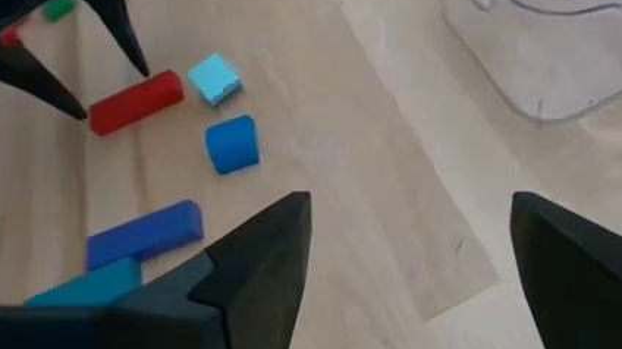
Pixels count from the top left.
Prompt: A horizontal line sweeps down the photo from the top edge. Which of the blue block seen at (160, 232) or the red bar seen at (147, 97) does it touch first?
Response: the red bar

Prompt: Turning the picture 90 degrees clockwise into portrait, which half would hold the red bar, the top or bottom?
Response: top

Prompt: If the left half of the photo were blacked out, could you still see the blue block seen at (160, 232)?
Response: no

Prompt: To blur out the red bar for privacy, which half of the image should I blur, right or left?
Response: left

